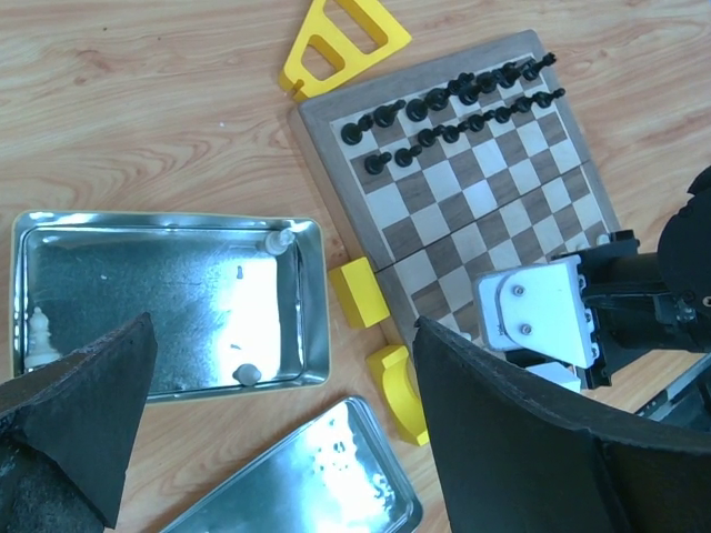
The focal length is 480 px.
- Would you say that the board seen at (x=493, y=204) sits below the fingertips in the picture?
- No.
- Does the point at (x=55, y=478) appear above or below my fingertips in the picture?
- Below.
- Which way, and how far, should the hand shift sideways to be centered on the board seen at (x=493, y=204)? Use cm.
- Right: 18.3 centimeters.
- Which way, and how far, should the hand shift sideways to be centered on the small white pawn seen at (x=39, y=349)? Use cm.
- Left: 15.3 centimeters.
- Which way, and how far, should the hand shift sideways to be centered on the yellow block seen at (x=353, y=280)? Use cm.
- Right: 5.0 centimeters.
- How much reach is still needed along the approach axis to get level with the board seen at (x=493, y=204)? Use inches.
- 9.2 inches.
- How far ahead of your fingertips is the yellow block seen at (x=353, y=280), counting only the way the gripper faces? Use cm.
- 14.4 centimeters.
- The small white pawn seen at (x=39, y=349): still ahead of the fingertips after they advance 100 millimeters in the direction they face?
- No.
